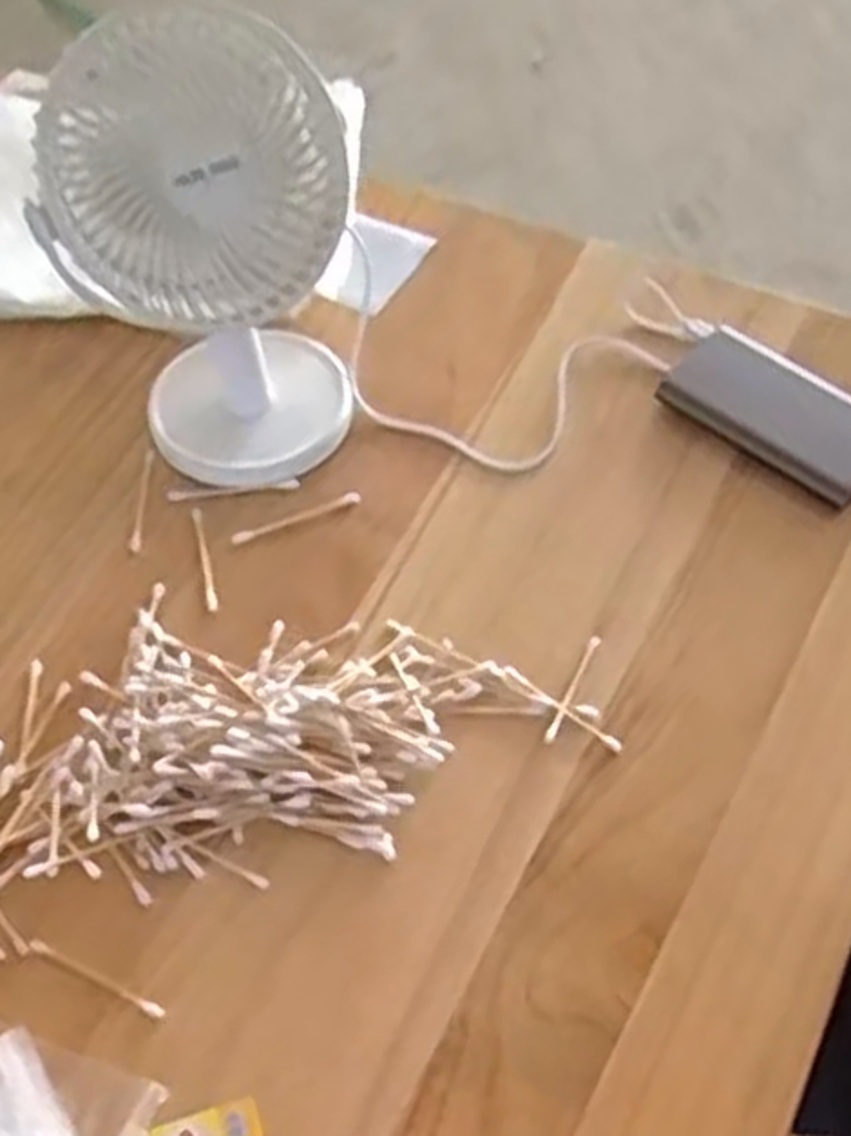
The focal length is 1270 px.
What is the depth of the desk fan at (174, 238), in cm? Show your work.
Endpoints: (192, 0), (198, 485)
True size ≈ 24.6 cm
Size in pixels = sqrt((198 - 192)^2 + (485 - 0)^2) = 485 px
Depth = focal length * true size / size in pixels = 1270 * 24.6 / 485 = 64.4 cm
